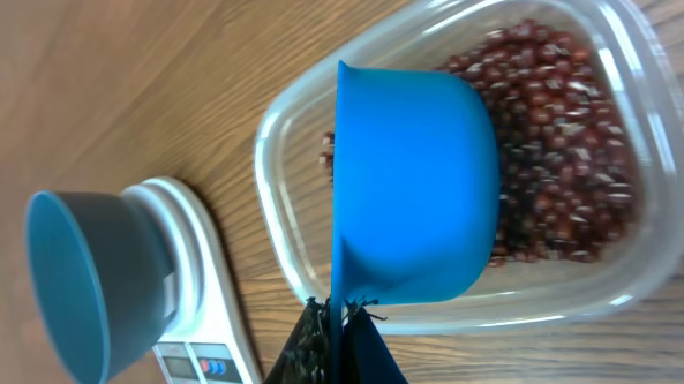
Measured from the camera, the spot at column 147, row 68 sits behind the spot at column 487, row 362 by 7 inches.
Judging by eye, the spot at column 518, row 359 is 8 inches from the camera.
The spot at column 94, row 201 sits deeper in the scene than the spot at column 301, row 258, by 4 inches.
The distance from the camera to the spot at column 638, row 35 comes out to 6 inches.
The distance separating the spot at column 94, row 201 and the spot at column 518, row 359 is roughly 12 inches.
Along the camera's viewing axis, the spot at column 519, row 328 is 8 inches out.
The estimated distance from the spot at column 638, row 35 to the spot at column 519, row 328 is 6 inches.
